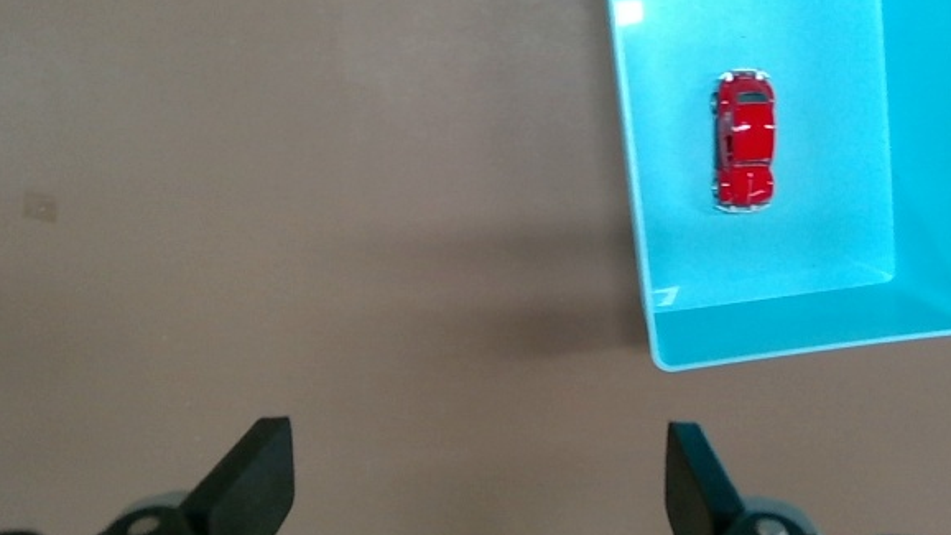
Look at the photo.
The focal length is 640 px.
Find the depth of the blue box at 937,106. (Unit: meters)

0.461 m

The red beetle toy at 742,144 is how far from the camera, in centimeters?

49.3 cm

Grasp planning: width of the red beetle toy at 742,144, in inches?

1.7 in

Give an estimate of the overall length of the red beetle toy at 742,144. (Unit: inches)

4.3 in

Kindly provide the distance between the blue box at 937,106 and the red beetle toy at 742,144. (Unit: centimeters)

13.8 cm

